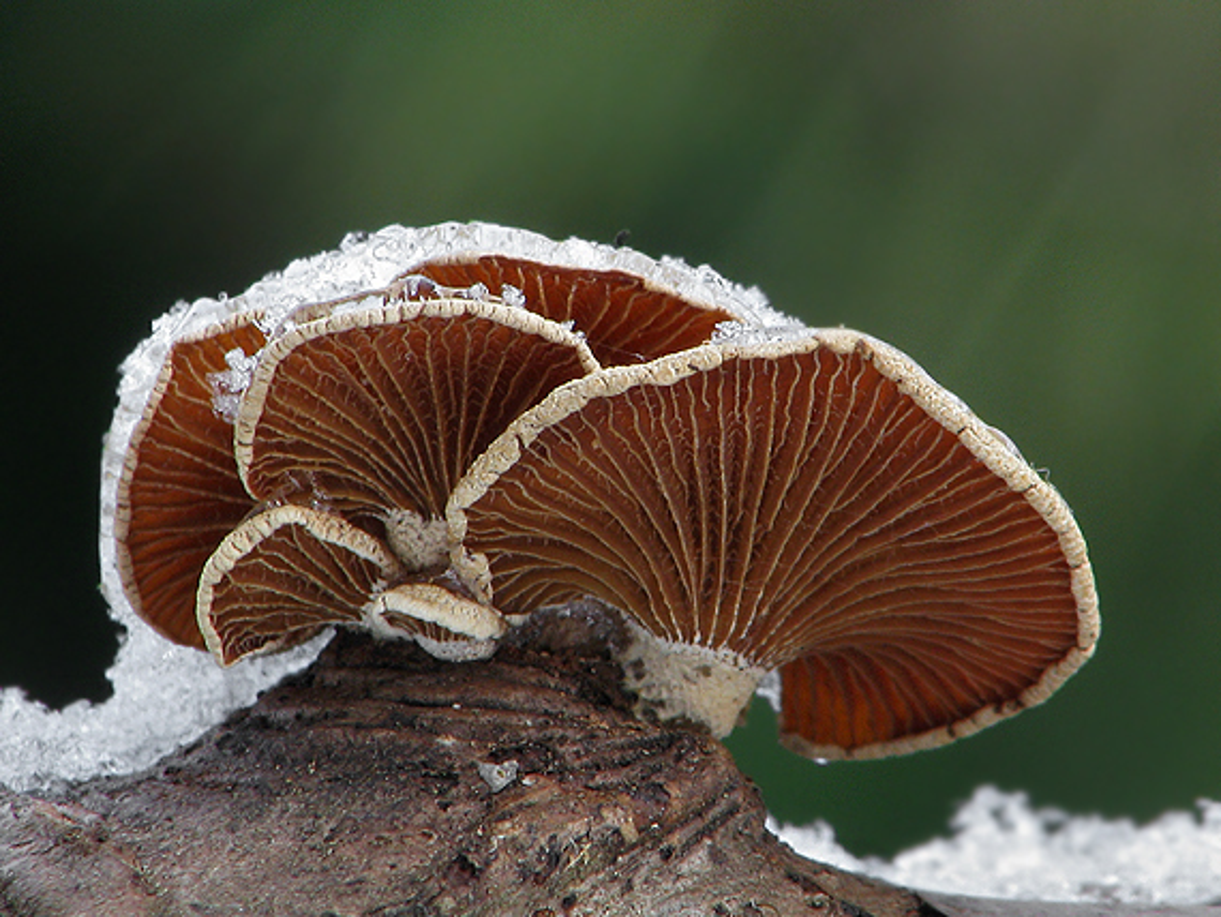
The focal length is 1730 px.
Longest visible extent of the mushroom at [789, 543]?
1.8cm.
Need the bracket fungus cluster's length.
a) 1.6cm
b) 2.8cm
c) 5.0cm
b) 2.8cm
